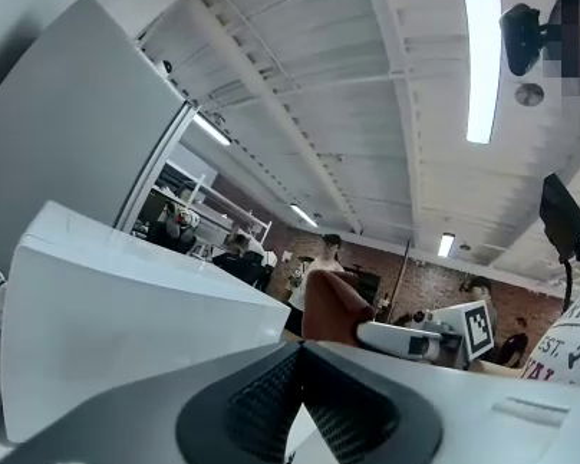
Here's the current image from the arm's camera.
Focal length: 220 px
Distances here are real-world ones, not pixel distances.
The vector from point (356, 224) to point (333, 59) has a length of 349 centimetres.
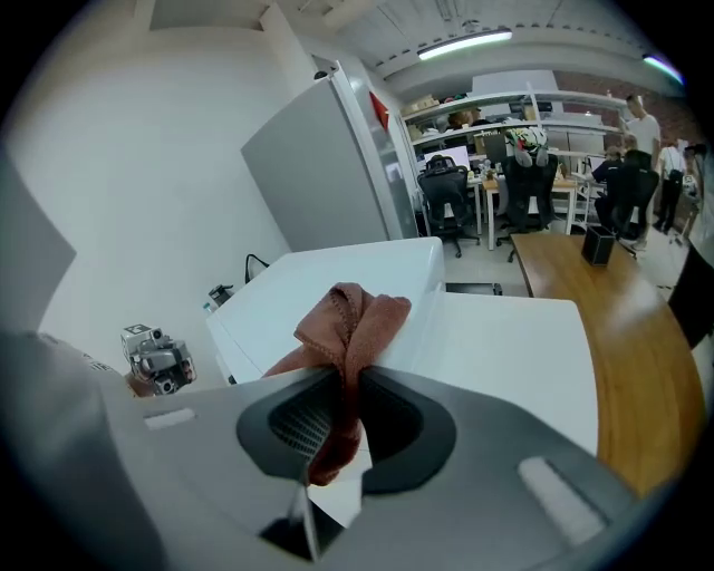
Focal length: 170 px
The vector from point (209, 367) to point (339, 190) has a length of 99 centimetres.
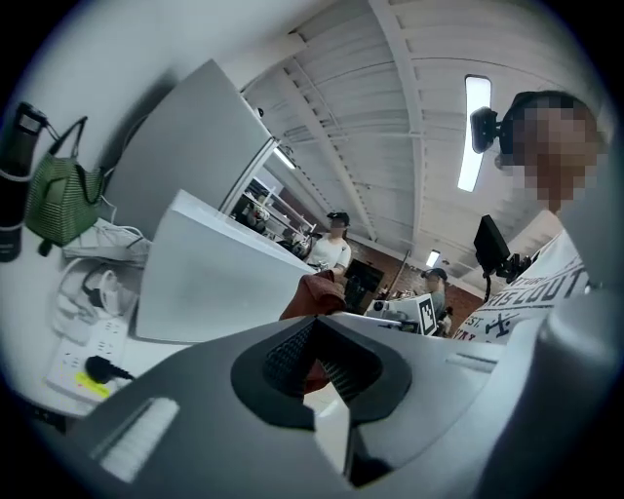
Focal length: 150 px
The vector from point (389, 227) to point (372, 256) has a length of 107 centimetres.
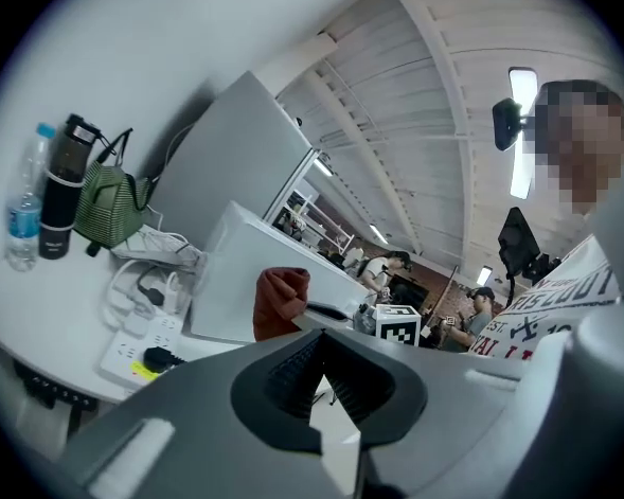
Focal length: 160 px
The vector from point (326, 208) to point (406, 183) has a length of 235 centimetres.
